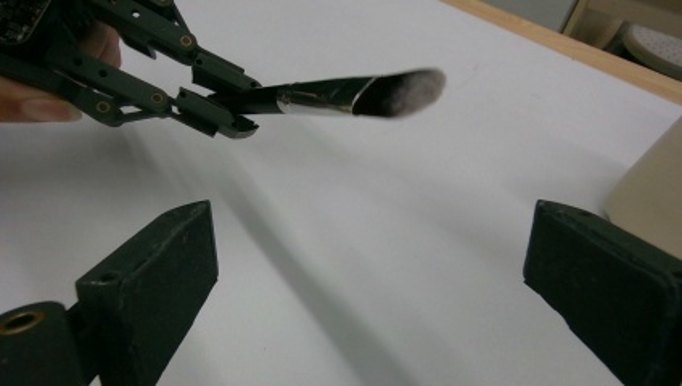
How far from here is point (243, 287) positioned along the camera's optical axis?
0.185 meters

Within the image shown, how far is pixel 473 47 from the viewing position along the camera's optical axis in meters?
0.365

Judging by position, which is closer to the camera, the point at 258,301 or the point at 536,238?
the point at 536,238

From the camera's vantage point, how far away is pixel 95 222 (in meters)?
0.209

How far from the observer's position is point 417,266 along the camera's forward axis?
196 millimetres

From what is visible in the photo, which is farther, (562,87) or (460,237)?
(562,87)

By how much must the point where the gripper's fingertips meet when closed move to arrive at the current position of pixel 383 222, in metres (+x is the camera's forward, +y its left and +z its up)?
(0.103, -0.018, -0.012)

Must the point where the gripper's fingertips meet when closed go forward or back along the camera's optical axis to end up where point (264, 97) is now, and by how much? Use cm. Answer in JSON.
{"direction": "forward", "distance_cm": 3.7}

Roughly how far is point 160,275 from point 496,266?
181 millimetres

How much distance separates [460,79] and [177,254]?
12.32 inches

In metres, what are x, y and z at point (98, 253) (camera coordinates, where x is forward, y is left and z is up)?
(0.196, 0.136, -0.034)

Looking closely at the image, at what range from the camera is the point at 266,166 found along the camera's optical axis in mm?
244

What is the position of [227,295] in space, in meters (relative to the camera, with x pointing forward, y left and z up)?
(0.182, 0.059, -0.054)

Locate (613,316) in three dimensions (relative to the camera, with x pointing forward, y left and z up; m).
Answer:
(0.069, -0.054, -0.025)

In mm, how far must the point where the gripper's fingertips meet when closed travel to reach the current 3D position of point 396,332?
89

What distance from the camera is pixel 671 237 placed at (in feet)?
0.599

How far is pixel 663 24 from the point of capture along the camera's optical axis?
105.7 centimetres

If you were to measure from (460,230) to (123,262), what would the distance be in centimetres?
18.8

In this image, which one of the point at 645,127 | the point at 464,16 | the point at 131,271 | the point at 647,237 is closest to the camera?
the point at 131,271

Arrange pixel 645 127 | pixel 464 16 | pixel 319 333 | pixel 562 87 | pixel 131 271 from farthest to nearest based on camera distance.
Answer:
pixel 464 16, pixel 562 87, pixel 645 127, pixel 319 333, pixel 131 271

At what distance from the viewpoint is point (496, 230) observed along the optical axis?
0.213 m

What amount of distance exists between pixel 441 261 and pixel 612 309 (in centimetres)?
13.0

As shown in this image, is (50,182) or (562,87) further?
(562,87)

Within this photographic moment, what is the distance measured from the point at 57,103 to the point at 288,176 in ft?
0.418

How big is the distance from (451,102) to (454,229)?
0.135 m

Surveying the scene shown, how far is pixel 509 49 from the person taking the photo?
365 mm

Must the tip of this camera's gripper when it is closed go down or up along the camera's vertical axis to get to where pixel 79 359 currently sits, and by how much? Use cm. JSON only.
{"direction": "down", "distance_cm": 2.0}
